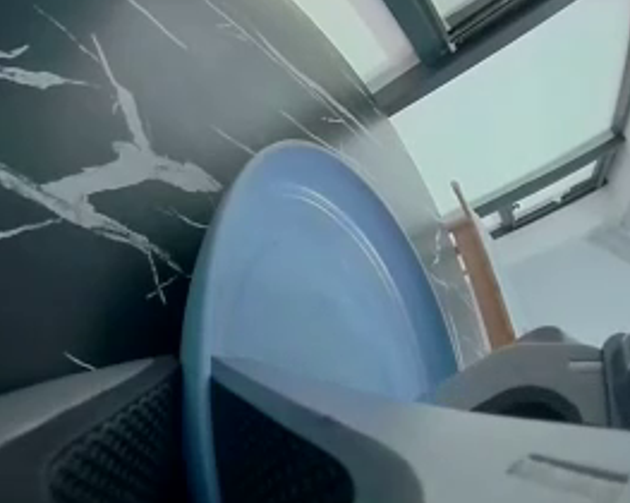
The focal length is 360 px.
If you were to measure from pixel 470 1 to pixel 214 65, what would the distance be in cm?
112.0

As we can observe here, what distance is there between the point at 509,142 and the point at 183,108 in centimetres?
207.9

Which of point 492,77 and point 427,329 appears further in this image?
point 492,77

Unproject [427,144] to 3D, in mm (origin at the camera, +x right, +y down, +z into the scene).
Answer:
(518, -457, 1632)

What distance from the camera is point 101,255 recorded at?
0.335ft

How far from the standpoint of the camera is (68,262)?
0.091 m

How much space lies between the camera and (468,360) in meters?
0.515

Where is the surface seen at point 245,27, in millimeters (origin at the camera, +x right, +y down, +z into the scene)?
(-52, -203, 287)

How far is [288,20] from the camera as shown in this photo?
1.407ft

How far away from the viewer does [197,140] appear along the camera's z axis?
0.546ft

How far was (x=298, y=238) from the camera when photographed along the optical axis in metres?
0.186

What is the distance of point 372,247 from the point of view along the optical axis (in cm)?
25.5

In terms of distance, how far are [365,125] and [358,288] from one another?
0.343 m

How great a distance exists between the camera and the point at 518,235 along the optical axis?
3.436 m

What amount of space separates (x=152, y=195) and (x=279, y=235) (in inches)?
2.48

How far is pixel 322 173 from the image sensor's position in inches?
7.88

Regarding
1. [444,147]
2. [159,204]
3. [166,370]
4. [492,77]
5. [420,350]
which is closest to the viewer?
[166,370]

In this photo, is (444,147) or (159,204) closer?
(159,204)

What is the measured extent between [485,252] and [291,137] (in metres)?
1.122

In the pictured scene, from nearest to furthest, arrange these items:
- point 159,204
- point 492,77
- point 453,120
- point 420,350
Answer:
1. point 159,204
2. point 420,350
3. point 492,77
4. point 453,120

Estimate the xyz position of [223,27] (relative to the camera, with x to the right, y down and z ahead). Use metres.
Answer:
(-0.063, -0.179, 0.248)

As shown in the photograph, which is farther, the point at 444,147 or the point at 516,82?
the point at 444,147

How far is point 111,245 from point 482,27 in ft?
4.031
